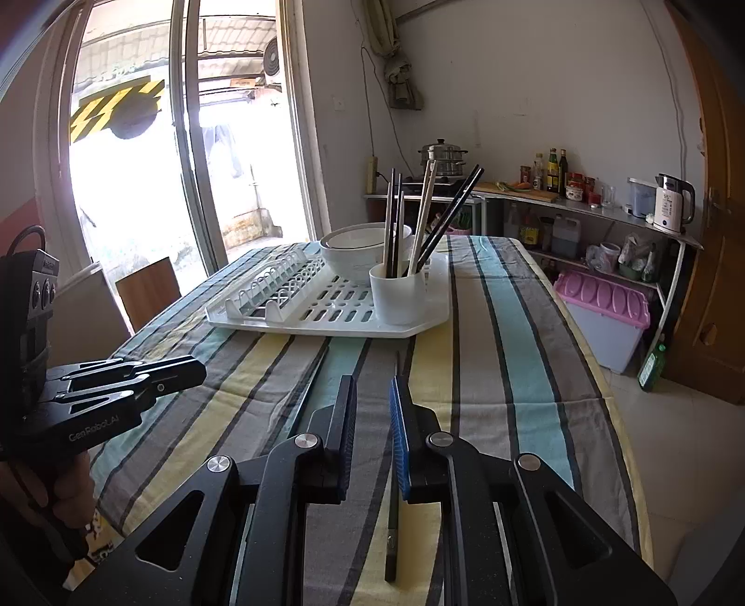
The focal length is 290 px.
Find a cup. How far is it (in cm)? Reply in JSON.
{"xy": [399, 301], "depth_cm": 33.3}
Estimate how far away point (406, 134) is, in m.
1.720
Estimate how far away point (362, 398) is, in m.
0.266
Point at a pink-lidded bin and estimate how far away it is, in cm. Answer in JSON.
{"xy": [611, 314], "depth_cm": 91.5}
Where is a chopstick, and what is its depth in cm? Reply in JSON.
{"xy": [430, 171], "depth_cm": 26.4}
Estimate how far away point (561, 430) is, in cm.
19.4
